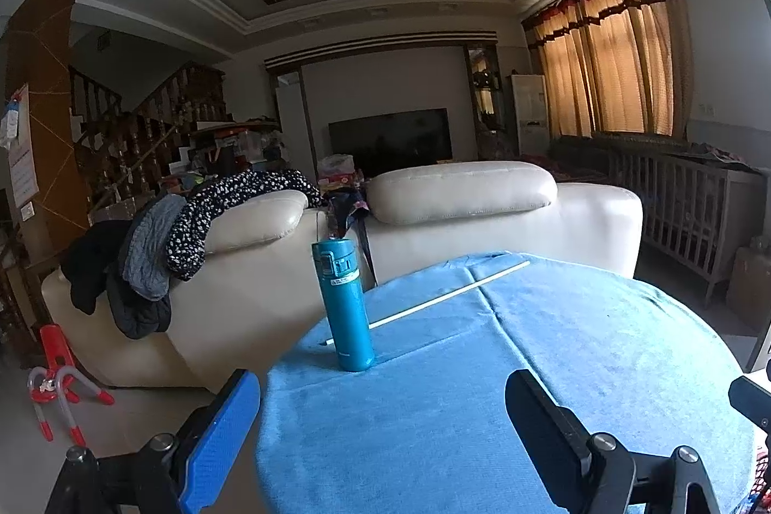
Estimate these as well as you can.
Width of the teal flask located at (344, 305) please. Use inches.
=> 2.3 inches.
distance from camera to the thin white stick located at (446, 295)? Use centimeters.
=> 73.7 centimeters.
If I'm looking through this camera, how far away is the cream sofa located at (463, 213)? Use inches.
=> 32.8 inches.
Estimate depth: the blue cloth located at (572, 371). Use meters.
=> 0.453 meters.
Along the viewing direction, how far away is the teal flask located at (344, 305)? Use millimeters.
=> 502 millimeters.
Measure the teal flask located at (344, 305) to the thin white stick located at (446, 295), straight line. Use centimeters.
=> 31.0 centimeters.
